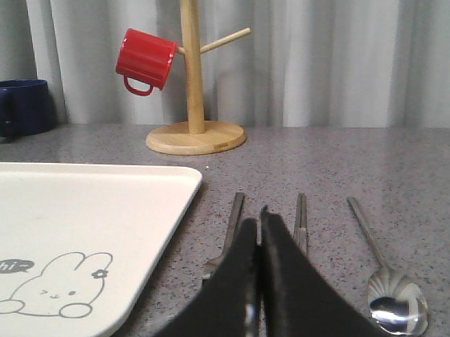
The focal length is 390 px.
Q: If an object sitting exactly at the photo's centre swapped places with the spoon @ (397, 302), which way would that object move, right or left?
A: Right.
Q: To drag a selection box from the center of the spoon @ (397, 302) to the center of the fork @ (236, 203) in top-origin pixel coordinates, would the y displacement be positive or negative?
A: Negative.
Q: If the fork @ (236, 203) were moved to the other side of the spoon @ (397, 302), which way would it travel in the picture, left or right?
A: Right.
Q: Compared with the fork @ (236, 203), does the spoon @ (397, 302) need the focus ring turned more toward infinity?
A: No.
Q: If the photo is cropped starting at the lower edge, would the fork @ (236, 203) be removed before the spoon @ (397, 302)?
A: No.
